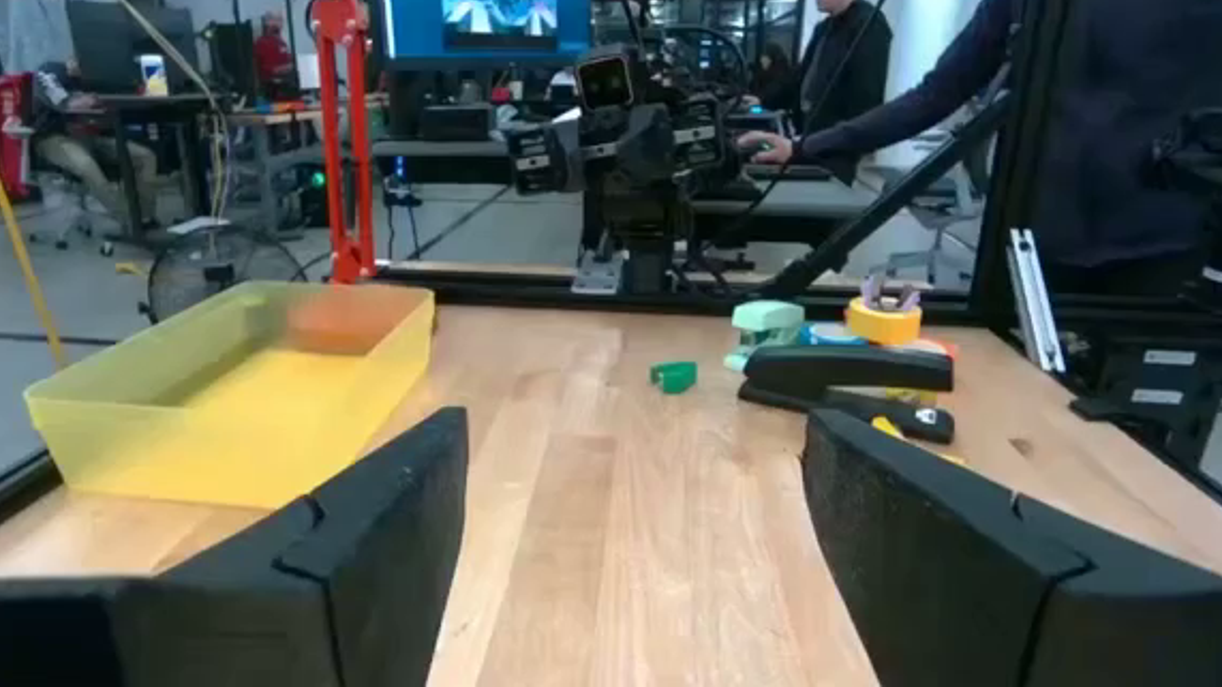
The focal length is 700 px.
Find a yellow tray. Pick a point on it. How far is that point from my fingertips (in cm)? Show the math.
Where the fingertips would meet: at (630, 430), depth ≈ 11.0 cm
Yellow tray: at (202, 416), depth ≈ 39.2 cm
Ahead = object depth - fingertip depth = 39.2 - 11.0 = 28.2 cm
Right of the fingertips ≈ -21.7 cm
Down from the fingertips ≈ 4.2 cm
Straight-line distance = √(ahead² + right² + down²) = √(28.2² + (-21.7)² + 4.2²) = 35.8 cm
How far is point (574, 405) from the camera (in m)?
0.551
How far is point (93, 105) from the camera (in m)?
3.697
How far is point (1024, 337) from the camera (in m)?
0.665
